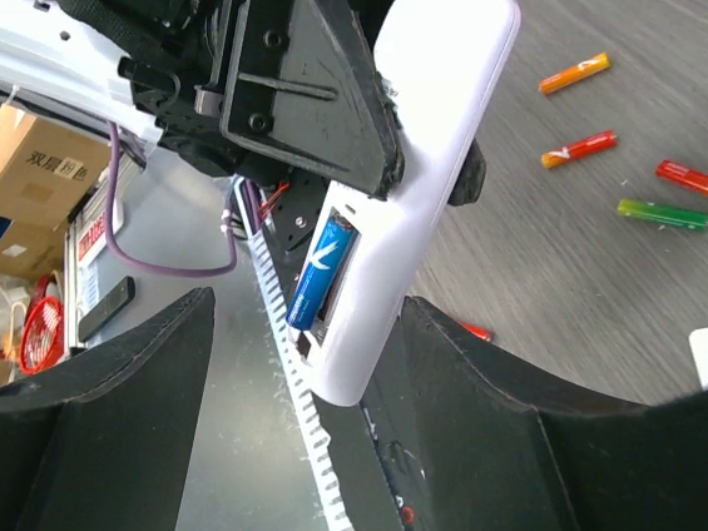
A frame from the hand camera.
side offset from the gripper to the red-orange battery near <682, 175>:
200 millimeters to the right
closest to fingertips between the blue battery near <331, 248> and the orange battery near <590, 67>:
the blue battery
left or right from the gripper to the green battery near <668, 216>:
right
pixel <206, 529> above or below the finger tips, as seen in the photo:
below
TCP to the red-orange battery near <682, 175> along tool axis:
114 millimeters
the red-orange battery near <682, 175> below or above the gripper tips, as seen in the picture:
above
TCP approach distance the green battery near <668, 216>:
97 millimeters
